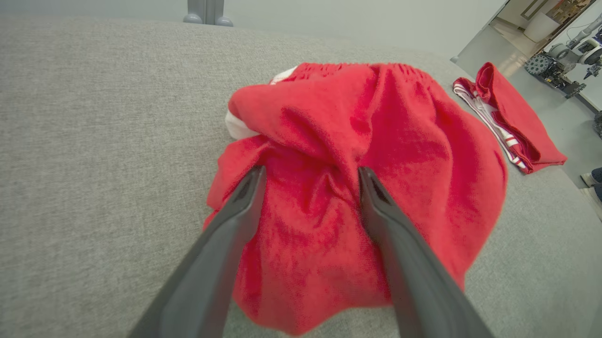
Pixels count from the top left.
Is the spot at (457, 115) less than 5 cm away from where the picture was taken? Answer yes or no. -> no
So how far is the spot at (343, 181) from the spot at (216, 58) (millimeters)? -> 191 mm
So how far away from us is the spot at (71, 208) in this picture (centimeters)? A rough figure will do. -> 11 cm
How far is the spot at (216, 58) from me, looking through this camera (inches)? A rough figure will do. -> 9 in
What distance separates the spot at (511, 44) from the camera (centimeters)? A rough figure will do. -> 321 cm
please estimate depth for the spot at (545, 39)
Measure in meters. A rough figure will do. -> 3.30 m
